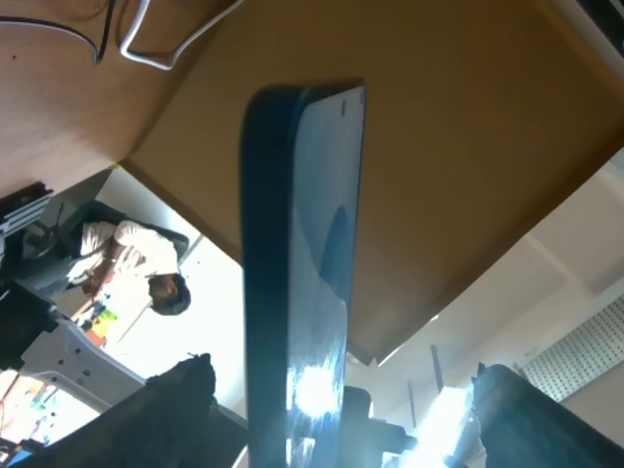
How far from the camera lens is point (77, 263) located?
2302 millimetres

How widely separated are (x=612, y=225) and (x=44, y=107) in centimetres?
326.4

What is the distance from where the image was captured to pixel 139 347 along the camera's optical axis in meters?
3.056

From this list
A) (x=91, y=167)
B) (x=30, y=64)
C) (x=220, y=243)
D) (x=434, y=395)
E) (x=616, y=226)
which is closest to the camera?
(x=30, y=64)

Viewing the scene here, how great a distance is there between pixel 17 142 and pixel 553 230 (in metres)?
3.056

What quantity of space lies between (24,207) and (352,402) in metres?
0.574

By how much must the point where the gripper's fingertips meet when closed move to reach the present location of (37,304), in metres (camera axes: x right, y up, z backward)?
(-0.321, -0.047, -0.416)

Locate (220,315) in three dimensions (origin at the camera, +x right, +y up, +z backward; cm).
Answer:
(-61.5, -55.4, -294.7)

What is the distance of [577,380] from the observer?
8.608 feet

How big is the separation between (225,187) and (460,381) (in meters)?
2.980

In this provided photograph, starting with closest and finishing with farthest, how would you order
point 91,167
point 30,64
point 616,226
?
1. point 30,64
2. point 91,167
3. point 616,226

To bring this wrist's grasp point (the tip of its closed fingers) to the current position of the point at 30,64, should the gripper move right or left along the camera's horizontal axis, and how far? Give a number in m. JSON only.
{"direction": "left", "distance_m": 0.282}

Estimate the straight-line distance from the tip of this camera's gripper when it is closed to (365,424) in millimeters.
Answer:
180

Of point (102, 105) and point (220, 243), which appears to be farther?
point (220, 243)

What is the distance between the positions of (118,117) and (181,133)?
0.732ft

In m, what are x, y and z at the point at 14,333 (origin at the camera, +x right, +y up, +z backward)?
(-0.328, -0.111, -0.499)

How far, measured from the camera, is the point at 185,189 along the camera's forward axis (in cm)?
100.7

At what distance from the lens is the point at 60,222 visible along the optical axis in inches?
89.70

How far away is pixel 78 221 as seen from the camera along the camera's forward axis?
232.4 centimetres

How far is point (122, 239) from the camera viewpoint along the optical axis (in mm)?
2406

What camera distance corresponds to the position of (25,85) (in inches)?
17.91

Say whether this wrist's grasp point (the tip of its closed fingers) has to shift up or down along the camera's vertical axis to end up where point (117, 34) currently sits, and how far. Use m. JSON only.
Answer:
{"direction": "up", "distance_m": 0.279}

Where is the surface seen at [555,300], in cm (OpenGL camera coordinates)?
(181.7, -50.1, -297.1)

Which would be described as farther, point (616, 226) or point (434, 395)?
point (434, 395)

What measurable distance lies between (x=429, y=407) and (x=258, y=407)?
369.2cm

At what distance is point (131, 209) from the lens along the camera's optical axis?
255.1 cm

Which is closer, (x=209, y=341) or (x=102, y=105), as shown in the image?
(x=102, y=105)
